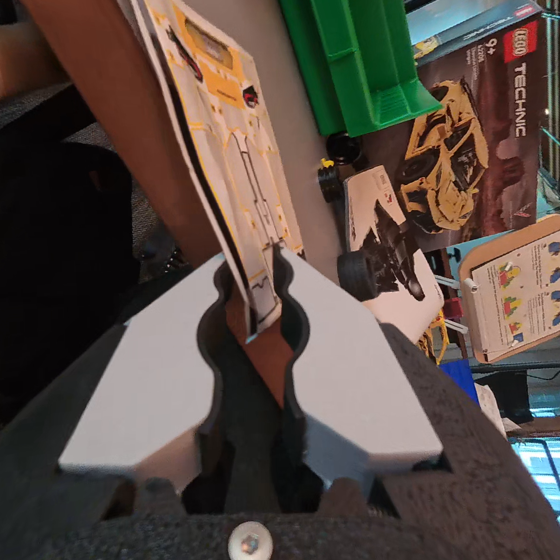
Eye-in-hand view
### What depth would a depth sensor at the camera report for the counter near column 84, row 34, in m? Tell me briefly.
Roughly 0.12m.

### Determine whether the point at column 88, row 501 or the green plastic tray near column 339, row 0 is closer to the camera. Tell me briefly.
The point at column 88, row 501, I think.

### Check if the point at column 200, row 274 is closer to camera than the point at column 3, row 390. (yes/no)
Yes

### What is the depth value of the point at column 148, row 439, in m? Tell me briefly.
Roughly 0.07m.

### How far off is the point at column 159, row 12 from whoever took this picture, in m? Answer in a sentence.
It's about 0.12m away.

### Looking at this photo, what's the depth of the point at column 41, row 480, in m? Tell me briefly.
Maybe 0.06m.

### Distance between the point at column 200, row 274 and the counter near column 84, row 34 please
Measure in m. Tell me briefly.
0.08m or so.

